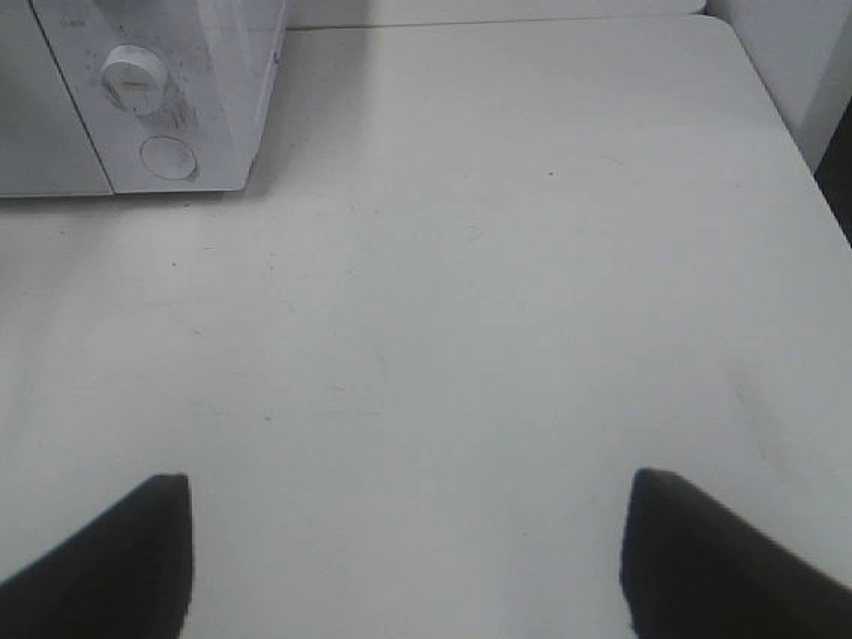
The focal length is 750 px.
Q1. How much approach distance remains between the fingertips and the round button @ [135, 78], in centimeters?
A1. 36.3cm.

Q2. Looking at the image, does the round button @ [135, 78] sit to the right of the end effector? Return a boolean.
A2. False

